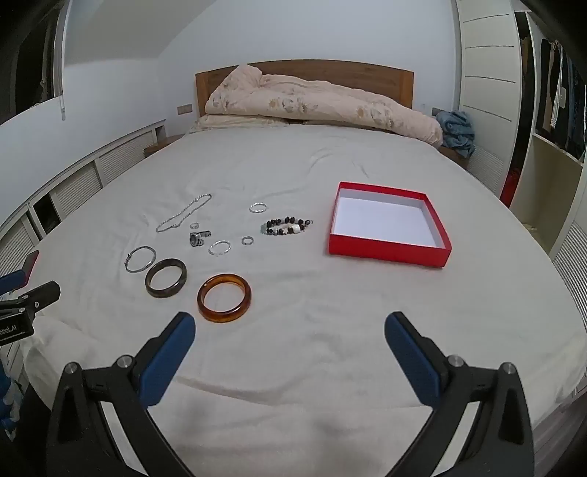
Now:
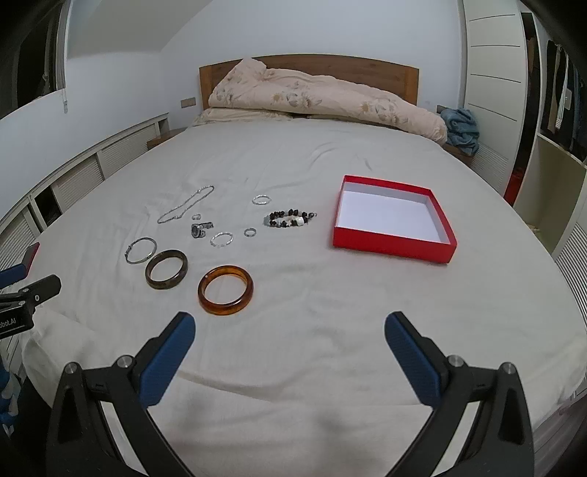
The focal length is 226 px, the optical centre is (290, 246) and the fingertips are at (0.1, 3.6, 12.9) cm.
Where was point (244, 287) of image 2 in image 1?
[243, 295]
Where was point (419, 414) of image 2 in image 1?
[416, 417]
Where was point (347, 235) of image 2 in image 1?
[343, 241]
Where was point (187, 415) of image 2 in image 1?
[189, 421]
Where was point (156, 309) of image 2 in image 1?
[156, 316]
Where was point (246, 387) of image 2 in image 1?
[246, 392]
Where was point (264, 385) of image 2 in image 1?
[264, 390]
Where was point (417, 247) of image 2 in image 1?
[412, 252]
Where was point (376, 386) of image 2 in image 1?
[373, 390]
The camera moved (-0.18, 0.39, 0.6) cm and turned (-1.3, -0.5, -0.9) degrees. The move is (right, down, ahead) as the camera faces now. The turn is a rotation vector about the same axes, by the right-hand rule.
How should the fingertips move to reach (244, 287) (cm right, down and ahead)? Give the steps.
In image 1: (243, 295)
Lens distortion: small
With the camera's turn undone = (243, 295) rotated by (1.3, 0.5, 0.9) degrees = (245, 289)
Parallax in y = 289 - 287 = 2 px, too small to triangulate
Estimated depth ≈ 28.9 cm
Right of the camera = (x - centre x) * depth / focal length = (244 - 290) * 28.9 / 226 = -5.9 cm
Down from the camera = (y - centre y) * depth / focal length = (287 - 246) * 28.9 / 226 = 5.2 cm
Offset = (right, down, depth) - fingertips = (-5.9, 5.2, 28.9) - (0.1, 3.6, 12.9) = (-6.0, 1.6, 16.0) cm
Between the fingers? no
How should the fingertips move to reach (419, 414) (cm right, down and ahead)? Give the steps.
In image 1: (416, 417)
Lens distortion: too large to triangulate
Estimated depth ≈ 14.9 cm
Right of the camera ≈ 12.8 cm
Down from the camera ≈ 16.7 cm
Offset = (right, down, depth) - fingertips = (12.8, 16.7, 14.9) - (0.1, 3.6, 12.9) = (12.7, 13.1, 2.0) cm
Between the fingers? no
